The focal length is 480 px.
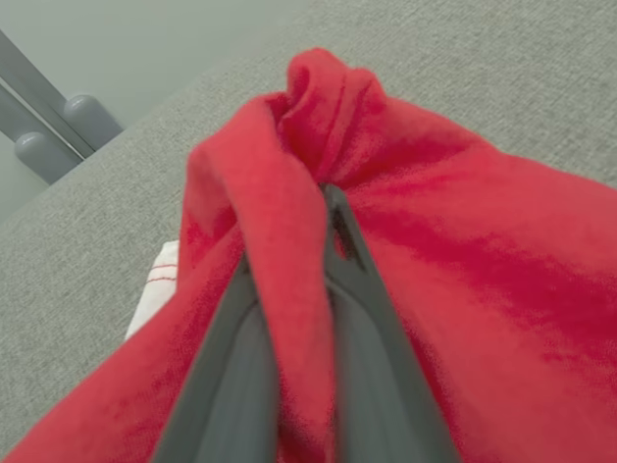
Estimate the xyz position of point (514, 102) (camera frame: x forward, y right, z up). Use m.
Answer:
(0.183, 0.080, 0.050)

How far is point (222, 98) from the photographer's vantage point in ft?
0.82

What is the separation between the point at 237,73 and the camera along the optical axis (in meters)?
0.26

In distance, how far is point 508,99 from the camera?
184 millimetres

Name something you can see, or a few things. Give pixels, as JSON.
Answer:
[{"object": "red garment", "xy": [595, 307]}]

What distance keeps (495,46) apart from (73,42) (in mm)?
464

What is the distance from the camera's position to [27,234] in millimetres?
244

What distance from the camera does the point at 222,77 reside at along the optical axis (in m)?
0.27

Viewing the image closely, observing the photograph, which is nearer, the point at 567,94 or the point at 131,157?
the point at 567,94

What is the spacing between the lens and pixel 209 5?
22.14 inches

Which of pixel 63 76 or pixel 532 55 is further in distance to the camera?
pixel 63 76

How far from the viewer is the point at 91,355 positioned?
0.18 meters

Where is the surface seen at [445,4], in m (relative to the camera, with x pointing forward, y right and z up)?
(0.228, 0.069, 0.113)

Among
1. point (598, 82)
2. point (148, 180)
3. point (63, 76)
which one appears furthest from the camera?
point (63, 76)

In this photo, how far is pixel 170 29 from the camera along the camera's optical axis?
551mm

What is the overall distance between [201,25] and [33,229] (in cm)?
41.8

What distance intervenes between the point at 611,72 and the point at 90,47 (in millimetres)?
508

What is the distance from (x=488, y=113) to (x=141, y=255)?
0.498 ft
